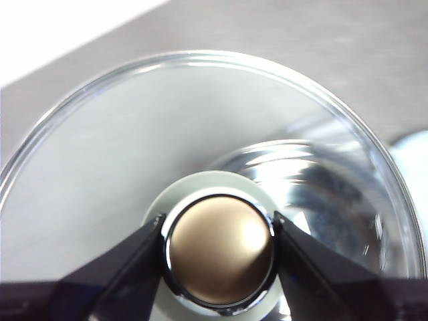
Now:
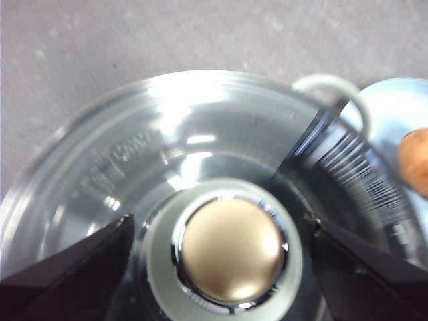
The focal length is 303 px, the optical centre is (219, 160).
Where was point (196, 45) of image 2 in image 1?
[277, 99]
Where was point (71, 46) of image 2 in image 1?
[191, 101]
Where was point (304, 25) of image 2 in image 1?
[366, 82]
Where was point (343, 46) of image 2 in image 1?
[399, 99]
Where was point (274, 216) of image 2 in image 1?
moved
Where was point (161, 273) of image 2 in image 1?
on the gripper
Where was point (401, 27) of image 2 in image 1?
out of view
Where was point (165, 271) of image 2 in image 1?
on the gripper
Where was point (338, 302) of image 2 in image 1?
on the gripper
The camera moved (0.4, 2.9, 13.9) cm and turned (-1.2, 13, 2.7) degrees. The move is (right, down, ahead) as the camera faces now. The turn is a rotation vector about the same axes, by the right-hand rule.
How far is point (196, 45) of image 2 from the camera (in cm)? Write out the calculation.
In image 1: (277, 99)
Lens distortion: small
With the camera's turn undone = (277, 99) rotated by (1.2, -13, -2.7) degrees = (205, 92)
Shift in y = 92 − 45 = 47 px
Pixels from centre = 92 − 160 = -68 px
Depth = (focal length × move down − pixels from centre × move ahead) / shift = (303 × 2.9 − (-68) × 13.9) / 47 = (878.7 − (-945.2)) / 47 = 1823.9 / 47 = 38.8 cm
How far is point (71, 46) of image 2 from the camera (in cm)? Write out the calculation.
In image 1: (191, 101)
Lens distortion: small
With the camera's turn undone = (191, 101) rotated by (1.2, -13, -2.7) degrees = (116, 94)
Shift in y = 94 − 46 = 48 px
Pixels from centre = 94 − 160 = -66 px
Depth = (focal length × move down − pixels from centre × move ahead) / shift = (303 × 2.9 − (-66) × 13.9) / 48 = (878.7 − (-917.4)) / 48 = 1796.1 / 48 = 37.4 cm
